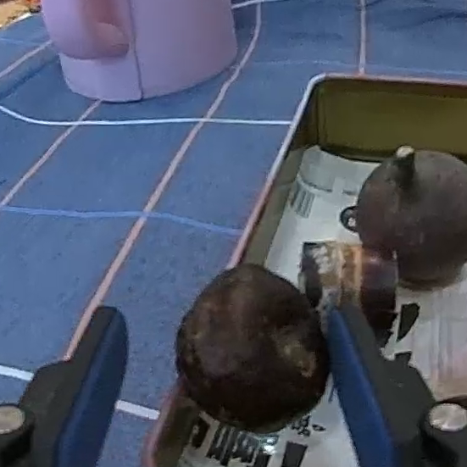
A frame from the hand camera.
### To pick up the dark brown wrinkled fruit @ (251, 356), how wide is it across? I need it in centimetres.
3.4 cm

